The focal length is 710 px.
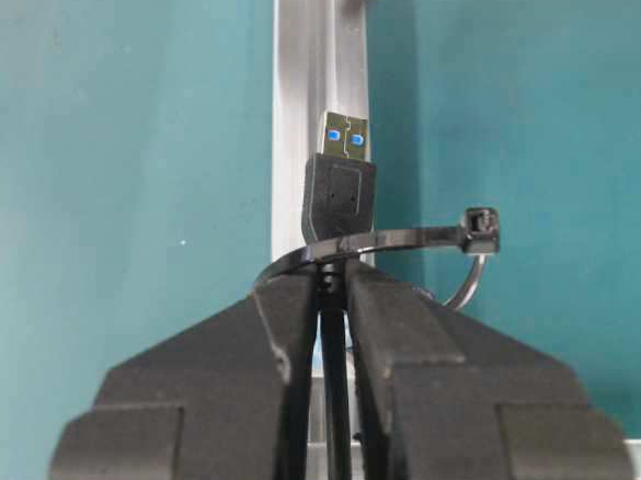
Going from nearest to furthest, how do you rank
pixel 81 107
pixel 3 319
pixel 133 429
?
pixel 133 429 → pixel 3 319 → pixel 81 107

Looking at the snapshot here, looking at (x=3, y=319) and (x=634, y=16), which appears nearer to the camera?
(x=3, y=319)

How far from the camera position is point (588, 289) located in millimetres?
230

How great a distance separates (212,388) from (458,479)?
2.7 centimetres

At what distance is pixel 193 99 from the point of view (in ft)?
0.812

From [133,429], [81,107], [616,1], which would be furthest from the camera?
[616,1]

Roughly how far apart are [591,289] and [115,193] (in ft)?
0.517

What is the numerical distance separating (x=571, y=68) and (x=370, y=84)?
0.074 metres

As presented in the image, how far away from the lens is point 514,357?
0.279 ft

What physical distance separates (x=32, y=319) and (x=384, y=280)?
134 millimetres

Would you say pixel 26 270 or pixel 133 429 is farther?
pixel 26 270

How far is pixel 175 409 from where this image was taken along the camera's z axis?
73 mm

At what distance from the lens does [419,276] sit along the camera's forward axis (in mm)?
229

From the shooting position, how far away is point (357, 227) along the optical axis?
0.539 feet

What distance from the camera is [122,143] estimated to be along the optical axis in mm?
240

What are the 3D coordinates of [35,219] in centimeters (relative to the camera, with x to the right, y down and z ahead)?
(-9.2, -0.7, 22.9)

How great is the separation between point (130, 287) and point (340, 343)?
92 mm

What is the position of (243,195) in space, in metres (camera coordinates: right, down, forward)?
(-0.025, -0.015, 0.236)

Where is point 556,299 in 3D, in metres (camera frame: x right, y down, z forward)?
(0.075, 0.019, 0.228)

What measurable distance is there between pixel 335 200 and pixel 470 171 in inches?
3.65

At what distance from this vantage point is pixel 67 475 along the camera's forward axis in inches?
2.56

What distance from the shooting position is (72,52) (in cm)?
25.2
